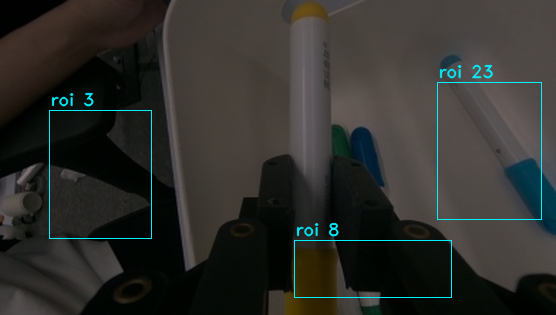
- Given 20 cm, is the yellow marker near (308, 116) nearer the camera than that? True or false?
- True
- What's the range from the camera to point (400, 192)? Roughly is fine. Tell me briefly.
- That's 21 cm.
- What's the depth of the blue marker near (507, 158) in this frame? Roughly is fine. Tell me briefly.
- The depth is 19 cm.
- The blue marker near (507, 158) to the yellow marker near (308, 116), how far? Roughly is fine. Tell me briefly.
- 17 cm or so.
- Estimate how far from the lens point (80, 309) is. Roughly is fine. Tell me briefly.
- Roughly 32 cm from the viewpoint.
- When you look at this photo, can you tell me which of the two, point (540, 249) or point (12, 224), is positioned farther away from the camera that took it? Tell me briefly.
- I'd go with point (12, 224).
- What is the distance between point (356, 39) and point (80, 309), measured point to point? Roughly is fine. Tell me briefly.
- About 37 cm.
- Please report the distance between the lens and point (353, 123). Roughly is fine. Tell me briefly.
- 24 cm, roughly.
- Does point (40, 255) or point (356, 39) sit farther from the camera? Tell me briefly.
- Point (40, 255) is the farther one.
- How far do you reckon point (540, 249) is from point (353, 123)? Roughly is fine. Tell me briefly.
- roughly 14 cm
